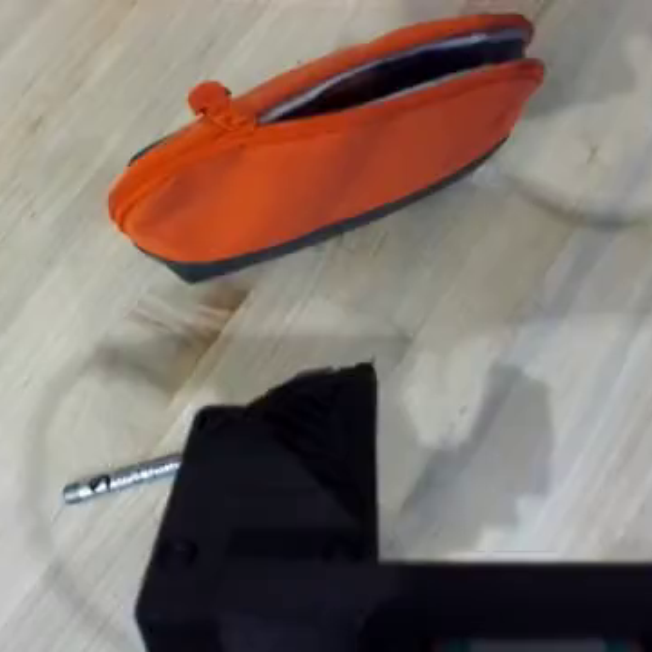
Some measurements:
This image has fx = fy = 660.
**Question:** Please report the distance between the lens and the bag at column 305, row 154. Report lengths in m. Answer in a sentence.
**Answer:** The distance from the camera to the bag at column 305, row 154 is 0.287 meters.

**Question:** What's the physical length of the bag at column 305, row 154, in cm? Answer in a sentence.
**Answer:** Judging from the image, the bag at column 305, row 154 is about 21.8 centimeters long.

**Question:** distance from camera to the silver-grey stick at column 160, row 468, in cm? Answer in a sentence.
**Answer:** The silver-grey stick at column 160, row 468 lies at roughly 34.9 centimeters from the camera.

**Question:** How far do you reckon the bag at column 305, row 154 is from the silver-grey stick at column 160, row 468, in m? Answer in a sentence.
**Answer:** distance from the bag at column 305, row 154 to the silver-grey stick at column 160, row 468 is roughly 0.181 meters

